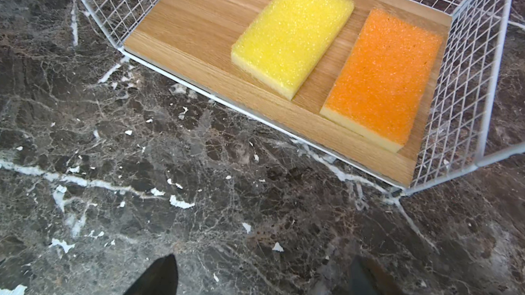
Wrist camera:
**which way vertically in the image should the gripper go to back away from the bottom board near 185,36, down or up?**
down

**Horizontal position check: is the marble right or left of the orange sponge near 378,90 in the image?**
left

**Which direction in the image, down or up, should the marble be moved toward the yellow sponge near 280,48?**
up

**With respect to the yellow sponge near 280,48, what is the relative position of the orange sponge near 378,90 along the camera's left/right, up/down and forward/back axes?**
right: 82mm; down: 37mm; back: 14mm

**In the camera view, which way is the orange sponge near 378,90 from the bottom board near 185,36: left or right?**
right

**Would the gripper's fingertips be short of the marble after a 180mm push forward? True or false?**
false

